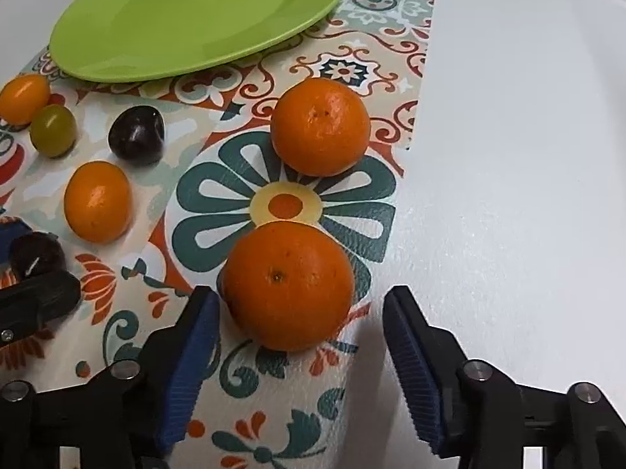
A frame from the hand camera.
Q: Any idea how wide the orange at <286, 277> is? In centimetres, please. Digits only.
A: 3.8
